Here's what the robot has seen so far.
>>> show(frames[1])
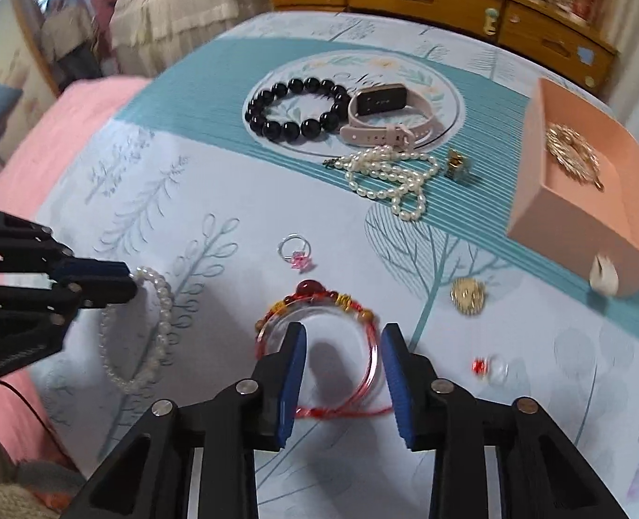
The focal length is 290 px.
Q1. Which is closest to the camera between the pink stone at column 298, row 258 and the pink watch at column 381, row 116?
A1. the pink stone

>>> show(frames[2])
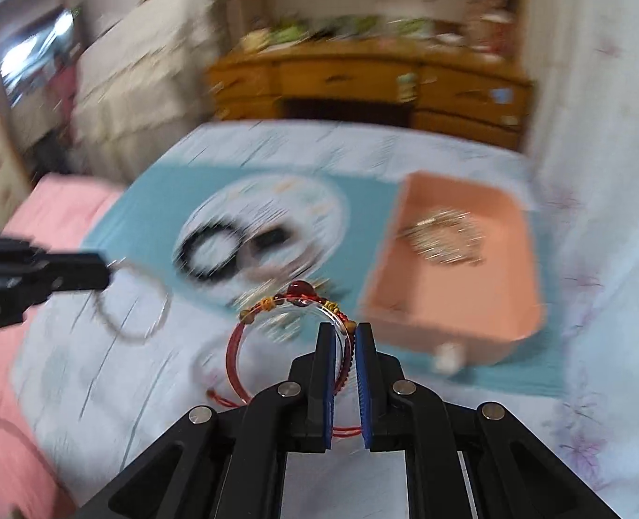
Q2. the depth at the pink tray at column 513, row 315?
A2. ~20.3 cm

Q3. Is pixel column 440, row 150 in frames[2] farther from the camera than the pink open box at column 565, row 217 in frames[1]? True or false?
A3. true

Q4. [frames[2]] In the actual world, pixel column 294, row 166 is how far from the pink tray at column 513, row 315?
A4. ~33.0 cm

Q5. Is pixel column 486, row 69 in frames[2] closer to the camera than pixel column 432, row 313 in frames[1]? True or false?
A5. false

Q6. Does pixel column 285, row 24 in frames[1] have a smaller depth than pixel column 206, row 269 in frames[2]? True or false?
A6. false

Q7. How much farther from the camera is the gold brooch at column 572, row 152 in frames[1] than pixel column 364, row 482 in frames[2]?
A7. 2.4 cm

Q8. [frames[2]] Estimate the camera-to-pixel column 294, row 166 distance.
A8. ~39.2 cm

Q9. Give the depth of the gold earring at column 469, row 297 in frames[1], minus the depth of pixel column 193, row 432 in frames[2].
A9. 7.2 cm

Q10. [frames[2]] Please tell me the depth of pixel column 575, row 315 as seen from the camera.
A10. ~36.2 cm

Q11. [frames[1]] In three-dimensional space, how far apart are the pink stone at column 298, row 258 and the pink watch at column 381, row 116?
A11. ~13.8 cm

